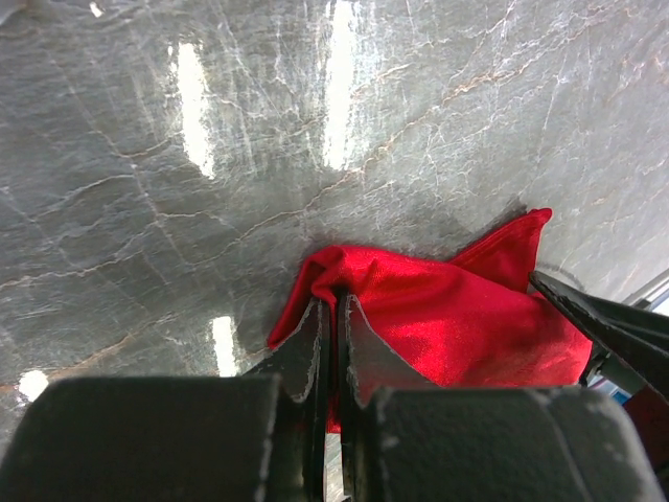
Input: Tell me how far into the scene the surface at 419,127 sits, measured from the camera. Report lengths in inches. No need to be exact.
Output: Somewhere near 6 inches.
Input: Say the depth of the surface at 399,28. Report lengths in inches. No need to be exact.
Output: Roughly 5 inches from the viewpoint.
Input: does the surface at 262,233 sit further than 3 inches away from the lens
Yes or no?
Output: Yes.
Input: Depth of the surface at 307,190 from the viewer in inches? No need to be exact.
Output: It's roughly 5 inches from the lens.
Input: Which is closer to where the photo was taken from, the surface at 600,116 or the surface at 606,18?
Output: The surface at 606,18 is in front.
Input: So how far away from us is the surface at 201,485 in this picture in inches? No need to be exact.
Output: Somewhere near 1 inch.
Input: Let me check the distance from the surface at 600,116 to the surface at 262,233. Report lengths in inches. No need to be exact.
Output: 8 inches
